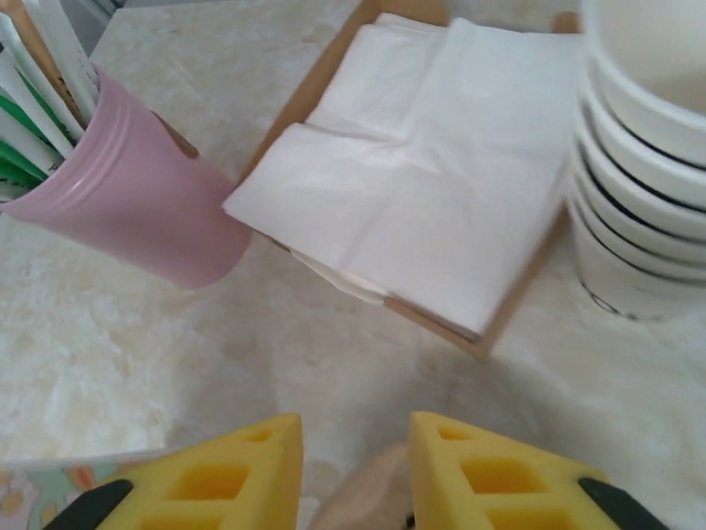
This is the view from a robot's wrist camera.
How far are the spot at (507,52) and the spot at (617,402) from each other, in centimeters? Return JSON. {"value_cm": 23}
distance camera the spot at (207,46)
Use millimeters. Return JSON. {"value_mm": 492}
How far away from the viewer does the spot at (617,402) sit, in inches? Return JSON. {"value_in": 9}
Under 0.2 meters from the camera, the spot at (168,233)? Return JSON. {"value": false}
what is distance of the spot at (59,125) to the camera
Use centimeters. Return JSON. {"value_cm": 23}
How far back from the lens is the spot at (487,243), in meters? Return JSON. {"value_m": 0.25}
